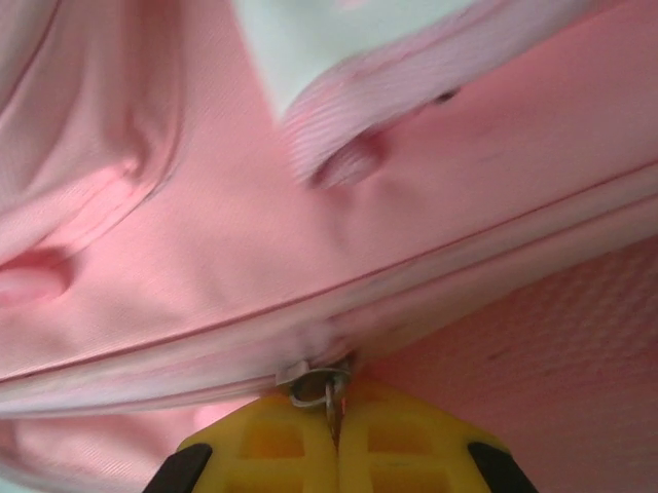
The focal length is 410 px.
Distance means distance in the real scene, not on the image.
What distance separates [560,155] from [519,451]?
7.1 centimetres

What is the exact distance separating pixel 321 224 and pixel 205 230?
25 mm

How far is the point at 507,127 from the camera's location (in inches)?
2.88

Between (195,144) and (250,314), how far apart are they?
0.122ft

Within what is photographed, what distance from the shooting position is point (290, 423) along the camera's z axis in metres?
0.071

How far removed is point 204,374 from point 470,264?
2.47 inches

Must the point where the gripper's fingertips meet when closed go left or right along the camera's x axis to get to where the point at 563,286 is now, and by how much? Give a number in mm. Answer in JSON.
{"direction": "right", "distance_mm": 48}

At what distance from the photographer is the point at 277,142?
8.1cm

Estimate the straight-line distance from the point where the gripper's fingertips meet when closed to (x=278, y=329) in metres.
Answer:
0.023

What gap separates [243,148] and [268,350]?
4.3cm

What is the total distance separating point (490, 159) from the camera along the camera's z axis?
2.97 inches

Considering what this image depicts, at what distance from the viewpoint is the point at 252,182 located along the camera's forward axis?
8.3 centimetres

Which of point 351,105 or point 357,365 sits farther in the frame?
point 357,365

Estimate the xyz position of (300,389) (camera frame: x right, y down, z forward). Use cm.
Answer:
(-0.6, 2.8, 8.3)

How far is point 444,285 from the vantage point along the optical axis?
8.1 cm

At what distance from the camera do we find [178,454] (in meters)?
0.061

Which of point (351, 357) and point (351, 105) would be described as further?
point (351, 357)

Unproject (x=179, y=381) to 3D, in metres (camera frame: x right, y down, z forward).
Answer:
(-0.034, 0.030, 0.093)

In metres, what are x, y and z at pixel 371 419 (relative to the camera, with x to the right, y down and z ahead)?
(0.008, 0.030, 0.071)

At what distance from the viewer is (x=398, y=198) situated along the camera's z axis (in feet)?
0.262

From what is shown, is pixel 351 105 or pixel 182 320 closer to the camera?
pixel 351 105

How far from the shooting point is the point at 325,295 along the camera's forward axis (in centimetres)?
8.4

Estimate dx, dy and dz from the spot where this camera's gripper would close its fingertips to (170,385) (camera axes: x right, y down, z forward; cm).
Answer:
(-3.9, -0.3, 0.1)
